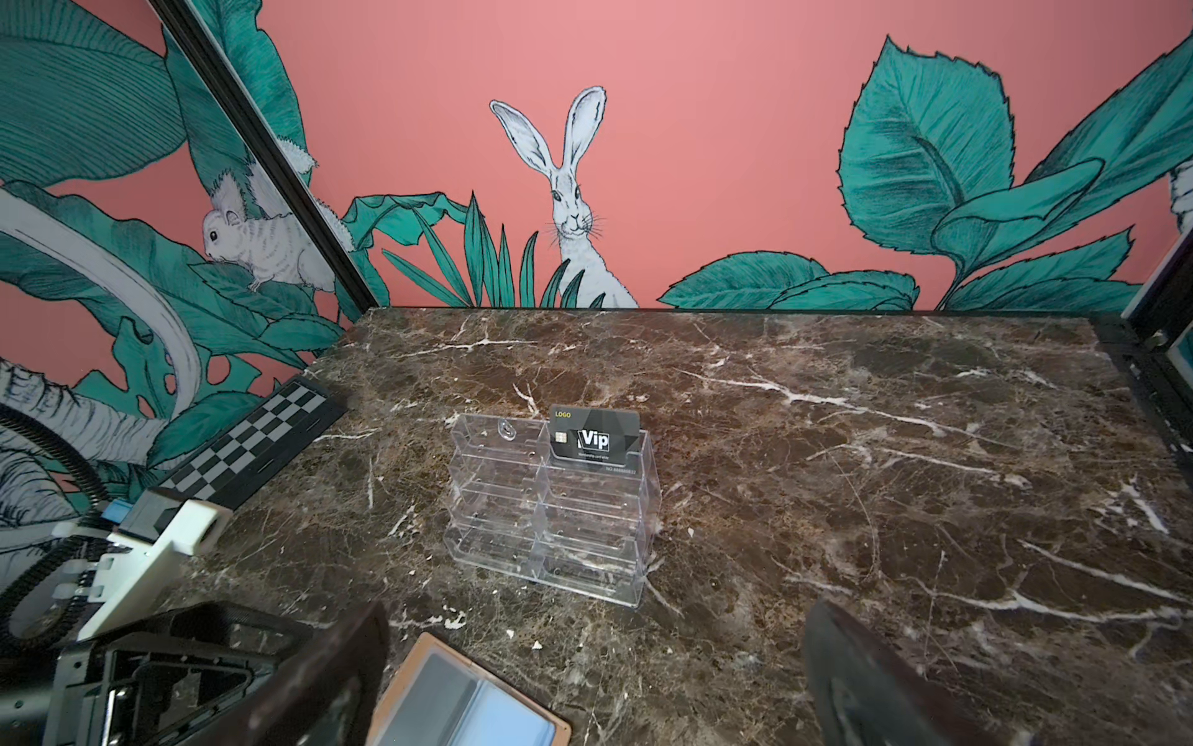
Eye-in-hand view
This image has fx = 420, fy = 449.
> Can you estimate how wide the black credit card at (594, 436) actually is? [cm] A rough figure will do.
~5 centimetres
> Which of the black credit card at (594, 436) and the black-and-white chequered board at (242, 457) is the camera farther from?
the black-and-white chequered board
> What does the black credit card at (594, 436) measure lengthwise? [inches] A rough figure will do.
~3 inches
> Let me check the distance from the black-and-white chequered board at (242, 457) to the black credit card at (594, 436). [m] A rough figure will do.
~0.52 metres
